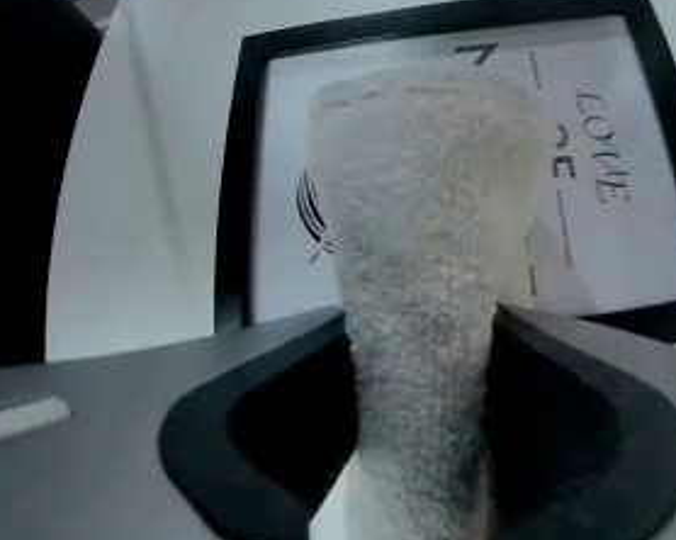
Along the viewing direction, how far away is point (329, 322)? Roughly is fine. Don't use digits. Ten centimetres.
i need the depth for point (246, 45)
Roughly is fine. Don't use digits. Seventeen centimetres.
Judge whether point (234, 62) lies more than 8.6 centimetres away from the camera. Yep.
